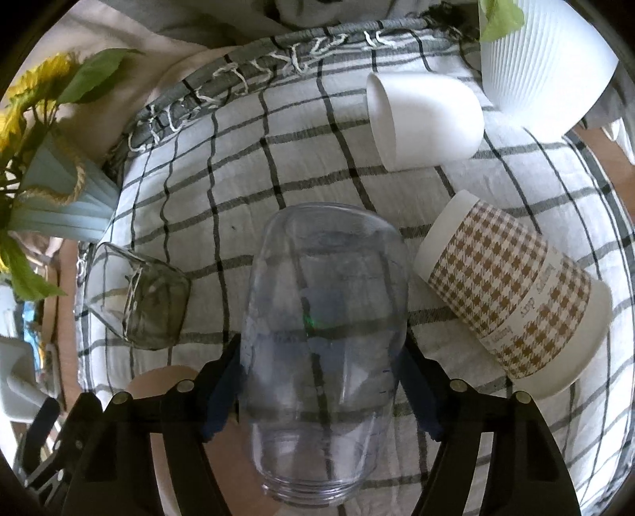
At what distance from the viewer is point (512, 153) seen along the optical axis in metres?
0.14

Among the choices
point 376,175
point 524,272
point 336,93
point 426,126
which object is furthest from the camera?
point 336,93

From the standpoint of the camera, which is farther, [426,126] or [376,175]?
[376,175]

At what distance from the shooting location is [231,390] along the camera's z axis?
8.3 centimetres

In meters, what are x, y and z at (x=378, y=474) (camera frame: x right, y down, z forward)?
(0.035, 0.124, 0.110)

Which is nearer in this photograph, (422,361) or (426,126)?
(422,361)

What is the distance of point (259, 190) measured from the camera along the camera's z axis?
0.587ft

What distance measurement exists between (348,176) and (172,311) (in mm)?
161

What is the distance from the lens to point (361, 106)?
17.9 centimetres

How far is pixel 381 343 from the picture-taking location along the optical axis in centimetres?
8.6

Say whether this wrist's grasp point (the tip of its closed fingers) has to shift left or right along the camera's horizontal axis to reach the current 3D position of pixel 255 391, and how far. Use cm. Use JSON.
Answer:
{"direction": "left", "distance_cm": 2.6}

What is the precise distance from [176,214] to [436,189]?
0.22 m

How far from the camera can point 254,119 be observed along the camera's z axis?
0.21m

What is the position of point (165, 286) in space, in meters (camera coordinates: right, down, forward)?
(-0.108, 0.010, 0.146)

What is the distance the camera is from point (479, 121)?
103mm

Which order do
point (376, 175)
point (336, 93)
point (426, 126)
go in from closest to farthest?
point (426, 126)
point (376, 175)
point (336, 93)

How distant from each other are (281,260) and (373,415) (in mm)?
69

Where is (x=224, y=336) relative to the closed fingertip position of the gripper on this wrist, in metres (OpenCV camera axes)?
(-0.067, 0.007, 0.026)

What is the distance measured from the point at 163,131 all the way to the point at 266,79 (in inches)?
6.23

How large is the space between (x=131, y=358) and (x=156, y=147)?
0.885ft

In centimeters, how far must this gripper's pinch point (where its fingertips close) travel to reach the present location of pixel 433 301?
6.7

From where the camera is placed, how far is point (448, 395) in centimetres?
6.6

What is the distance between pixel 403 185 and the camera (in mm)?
152

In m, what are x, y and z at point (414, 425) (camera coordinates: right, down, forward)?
(0.054, 0.088, 0.115)

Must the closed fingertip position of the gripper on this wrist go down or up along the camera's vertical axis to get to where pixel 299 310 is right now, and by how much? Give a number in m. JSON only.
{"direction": "up", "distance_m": 0.024}

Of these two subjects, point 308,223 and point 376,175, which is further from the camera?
point 376,175

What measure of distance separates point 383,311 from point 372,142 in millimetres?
141
